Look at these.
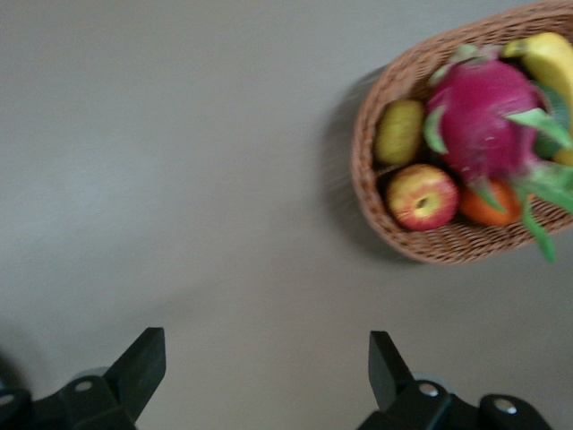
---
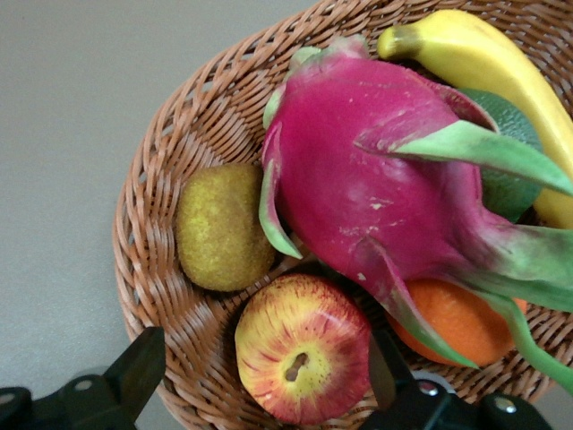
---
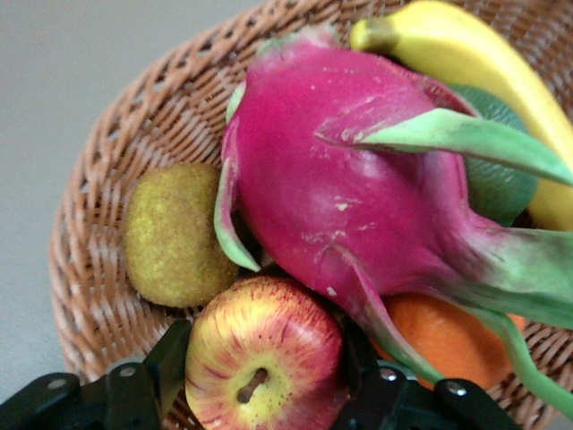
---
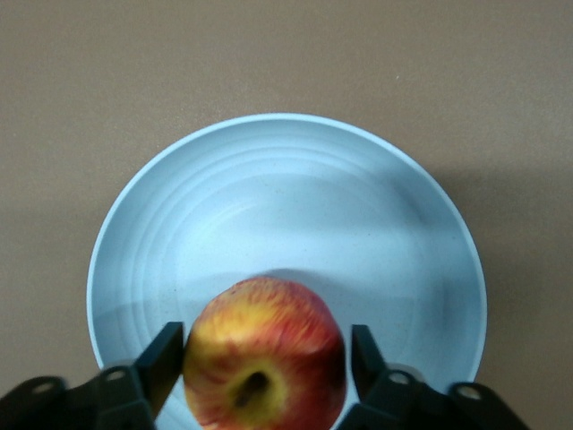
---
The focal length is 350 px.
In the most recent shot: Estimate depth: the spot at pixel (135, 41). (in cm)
18.6

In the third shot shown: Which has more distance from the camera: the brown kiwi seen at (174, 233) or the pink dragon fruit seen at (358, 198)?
brown kiwi

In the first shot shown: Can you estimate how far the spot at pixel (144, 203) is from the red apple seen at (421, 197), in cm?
30.8

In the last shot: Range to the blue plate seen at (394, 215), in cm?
17.9

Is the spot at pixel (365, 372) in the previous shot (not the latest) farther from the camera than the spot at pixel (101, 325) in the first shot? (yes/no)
No

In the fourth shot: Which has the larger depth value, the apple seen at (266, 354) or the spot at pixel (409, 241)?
spot at pixel (409, 241)

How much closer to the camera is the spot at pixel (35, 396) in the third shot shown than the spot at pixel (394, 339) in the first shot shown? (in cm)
37.1

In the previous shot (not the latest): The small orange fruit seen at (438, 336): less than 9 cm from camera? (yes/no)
No

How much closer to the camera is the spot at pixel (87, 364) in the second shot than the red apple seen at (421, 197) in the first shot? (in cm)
14.4

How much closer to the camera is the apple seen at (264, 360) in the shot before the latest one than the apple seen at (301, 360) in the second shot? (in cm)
3.3

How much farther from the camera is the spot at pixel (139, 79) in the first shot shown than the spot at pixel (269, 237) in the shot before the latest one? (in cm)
23.8

